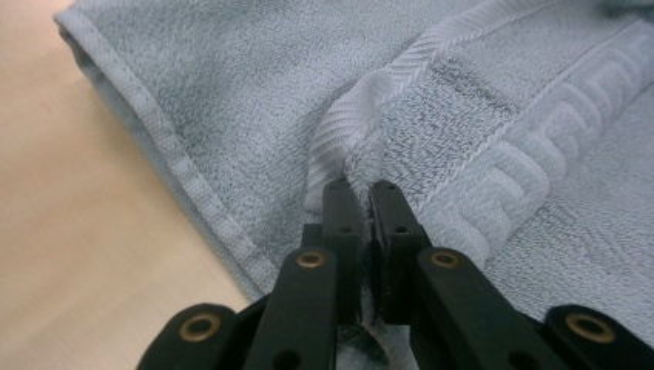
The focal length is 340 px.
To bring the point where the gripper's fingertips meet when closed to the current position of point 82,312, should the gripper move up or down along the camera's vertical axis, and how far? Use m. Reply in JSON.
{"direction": "down", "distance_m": 0.039}

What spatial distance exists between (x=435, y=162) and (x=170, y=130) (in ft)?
0.326

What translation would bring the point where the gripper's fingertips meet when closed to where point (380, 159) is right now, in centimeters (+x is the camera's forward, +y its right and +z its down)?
(0.8, 1.0, -1.7)

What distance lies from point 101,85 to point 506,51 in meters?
0.200

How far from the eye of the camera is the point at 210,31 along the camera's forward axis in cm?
14.9

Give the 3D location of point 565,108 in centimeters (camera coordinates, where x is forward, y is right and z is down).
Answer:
(16.9, 12.1, -3.9)

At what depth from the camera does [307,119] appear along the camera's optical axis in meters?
0.147

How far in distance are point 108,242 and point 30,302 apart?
0.030m

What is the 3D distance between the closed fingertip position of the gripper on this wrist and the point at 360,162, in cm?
1.5

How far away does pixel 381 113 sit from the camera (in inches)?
5.83

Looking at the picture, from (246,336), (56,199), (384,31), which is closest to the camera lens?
(246,336)

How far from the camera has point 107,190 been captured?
0.464ft

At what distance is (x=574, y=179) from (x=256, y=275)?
0.568ft

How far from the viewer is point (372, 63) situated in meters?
0.172

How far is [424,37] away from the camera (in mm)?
183

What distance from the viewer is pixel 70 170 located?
142 mm

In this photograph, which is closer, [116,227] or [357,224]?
[357,224]

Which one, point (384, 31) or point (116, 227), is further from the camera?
point (384, 31)

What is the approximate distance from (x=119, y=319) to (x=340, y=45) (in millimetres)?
157

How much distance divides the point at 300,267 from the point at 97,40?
111 millimetres

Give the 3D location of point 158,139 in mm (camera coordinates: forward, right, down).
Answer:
(116, -59, -16)

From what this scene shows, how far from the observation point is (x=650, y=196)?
7.03 inches

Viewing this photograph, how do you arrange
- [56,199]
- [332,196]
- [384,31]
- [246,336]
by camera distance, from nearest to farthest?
1. [246,336]
2. [332,196]
3. [56,199]
4. [384,31]

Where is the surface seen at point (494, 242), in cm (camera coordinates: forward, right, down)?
(12.2, 6.1, 2.1)

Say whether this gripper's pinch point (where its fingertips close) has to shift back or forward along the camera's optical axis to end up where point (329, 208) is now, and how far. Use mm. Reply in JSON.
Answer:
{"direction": "back", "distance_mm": 24}

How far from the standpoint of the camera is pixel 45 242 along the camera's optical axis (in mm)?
128

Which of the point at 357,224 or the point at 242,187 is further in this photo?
the point at 242,187
